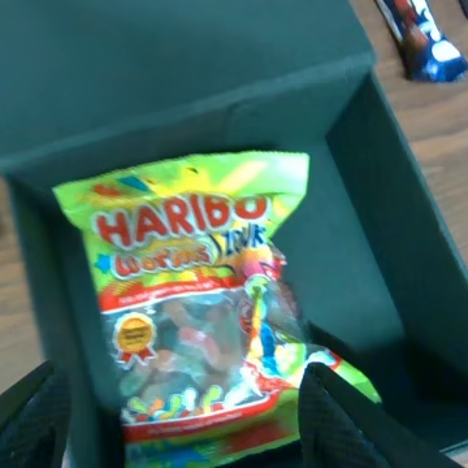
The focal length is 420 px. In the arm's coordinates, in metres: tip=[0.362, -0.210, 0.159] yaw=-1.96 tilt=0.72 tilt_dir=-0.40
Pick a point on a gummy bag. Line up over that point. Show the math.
Gummy bag: pixel (191, 312)
Going straight down, the gripper lands at: (176, 362)
Error right in the picture ≈ 0.008 m
Error up in the picture ≈ 0.028 m
Picture right, in the arm's axes = (cos(yaw), sin(yaw)) = (cos(-1.96), sin(-1.96)) = (-0.379, -0.925)
Picture up, in the arm's axes = (-sin(yaw), cos(yaw)) = (0.925, -0.379)
Move = error right × picture right + error up × picture up = 0.008 × (-0.379, -0.925) + 0.028 × (0.925, -0.379) = (0.023, -0.018) m
Target = tip + move = (0.362, -0.210) + (0.023, -0.018) = (0.385, -0.228) m
Distance to move = √(0.023² + (-0.018)²) = 0.029 m
Lined up to begin with (within 0.02 m)? 0.029 ≥ 0.02, so no
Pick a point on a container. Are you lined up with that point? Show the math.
Container: pixel (414, 260)
Going straight down, the gripper lands at: (176, 362)
Error right in the picture ≈ 0.127 m
Error up in the picture ≈ 0.055 m
Picture right, in the arm's axes = (cos(yaw), sin(yaw)) = (cos(-1.96), sin(-1.96)) = (-0.379, -0.925)
Picture up, in the arm's axes = (-sin(yaw), cos(yaw)) = (0.925, -0.379)
Move = error right × picture right + error up × picture up = 0.127 × (-0.379, -0.925) + 0.055 × (0.925, -0.379) = (0.003, -0.138) m
Target = tip + move = (0.362, -0.210) + (0.003, -0.138) = (0.365, -0.348) m
Distance to move = √(0.003² + (-0.138)²) = 0.138 m
Lined up (within 0.02 m)? 0.138 ≥ 0.02, so no
